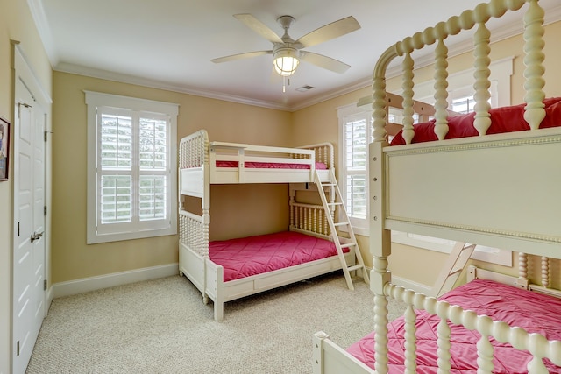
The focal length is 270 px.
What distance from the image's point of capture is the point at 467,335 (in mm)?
1510

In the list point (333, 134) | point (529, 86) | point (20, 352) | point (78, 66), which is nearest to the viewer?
point (529, 86)

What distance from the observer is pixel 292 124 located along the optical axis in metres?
4.98

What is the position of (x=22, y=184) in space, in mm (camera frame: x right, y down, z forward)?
(-1864, -19, 1941)

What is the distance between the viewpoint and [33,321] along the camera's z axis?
220 cm

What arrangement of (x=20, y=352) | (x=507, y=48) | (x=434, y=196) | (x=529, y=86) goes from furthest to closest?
(x=507, y=48) → (x=20, y=352) → (x=434, y=196) → (x=529, y=86)

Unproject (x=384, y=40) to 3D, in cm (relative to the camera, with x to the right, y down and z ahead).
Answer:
(101, -142, 262)

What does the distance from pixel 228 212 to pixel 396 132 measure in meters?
3.28

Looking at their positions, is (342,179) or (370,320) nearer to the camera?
(370,320)

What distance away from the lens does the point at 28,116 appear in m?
2.05

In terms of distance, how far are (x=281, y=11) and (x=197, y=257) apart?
2.62m

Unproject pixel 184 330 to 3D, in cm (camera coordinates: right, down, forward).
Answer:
(-87, 131, 245)

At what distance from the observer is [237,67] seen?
3.17 m

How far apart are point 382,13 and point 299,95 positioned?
6.97 ft

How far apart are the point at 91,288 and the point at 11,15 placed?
2.90 metres

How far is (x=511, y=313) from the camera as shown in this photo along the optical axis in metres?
1.78

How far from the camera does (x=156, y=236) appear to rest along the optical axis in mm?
3693

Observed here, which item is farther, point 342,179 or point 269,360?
point 342,179

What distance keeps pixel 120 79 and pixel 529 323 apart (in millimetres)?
4535

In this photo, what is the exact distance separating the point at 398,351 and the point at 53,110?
3.99m

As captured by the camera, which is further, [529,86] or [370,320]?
[370,320]

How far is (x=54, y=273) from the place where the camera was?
312cm

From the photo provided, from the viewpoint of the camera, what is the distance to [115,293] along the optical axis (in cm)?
321
